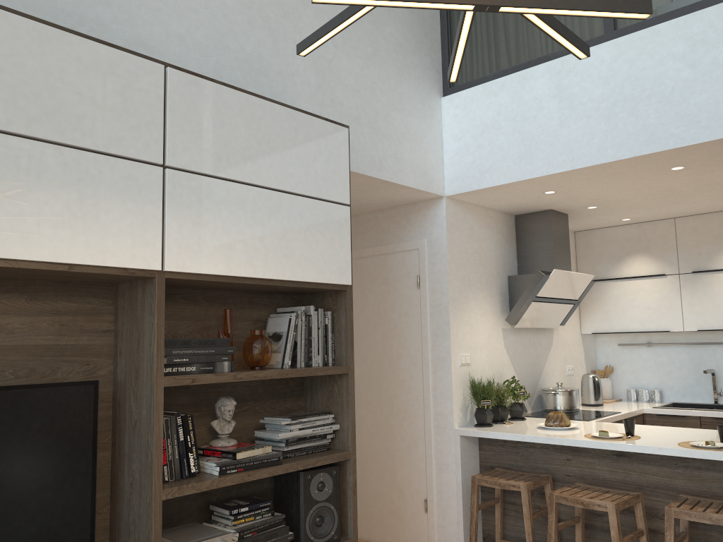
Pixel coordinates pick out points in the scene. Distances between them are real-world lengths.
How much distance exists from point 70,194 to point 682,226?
15.7 feet

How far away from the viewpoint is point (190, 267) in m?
2.35

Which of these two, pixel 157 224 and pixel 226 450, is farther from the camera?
pixel 226 450

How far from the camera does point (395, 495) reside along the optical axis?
14.4 ft

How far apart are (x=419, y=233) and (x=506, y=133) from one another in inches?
35.8

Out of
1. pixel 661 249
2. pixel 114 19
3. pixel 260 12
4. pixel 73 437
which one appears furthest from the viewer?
pixel 661 249

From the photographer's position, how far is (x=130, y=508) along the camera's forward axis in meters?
2.27

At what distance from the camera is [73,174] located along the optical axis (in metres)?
2.05

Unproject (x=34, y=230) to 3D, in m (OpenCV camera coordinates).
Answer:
(-1.02, -0.13, 1.95)

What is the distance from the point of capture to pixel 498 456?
4109 mm

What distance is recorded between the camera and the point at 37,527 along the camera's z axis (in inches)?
80.9

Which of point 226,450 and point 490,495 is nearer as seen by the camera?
point 226,450

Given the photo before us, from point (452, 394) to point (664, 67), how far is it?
2.30 meters

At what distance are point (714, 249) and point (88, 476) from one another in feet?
15.7

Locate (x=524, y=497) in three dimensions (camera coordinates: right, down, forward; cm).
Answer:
(93, 129, 357)

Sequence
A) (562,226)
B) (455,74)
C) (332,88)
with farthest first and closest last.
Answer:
1. (562,226)
2. (332,88)
3. (455,74)

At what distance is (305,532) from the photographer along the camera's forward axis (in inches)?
107

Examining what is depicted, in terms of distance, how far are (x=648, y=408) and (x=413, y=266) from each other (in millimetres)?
2307

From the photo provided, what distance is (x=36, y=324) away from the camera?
2.24 m

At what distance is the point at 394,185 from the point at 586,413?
7.61 feet

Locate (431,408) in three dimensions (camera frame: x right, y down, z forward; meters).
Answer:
(0.47, 0.93, 4.22)

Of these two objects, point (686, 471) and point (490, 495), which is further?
point (490, 495)

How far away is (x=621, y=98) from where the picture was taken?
3.50 meters
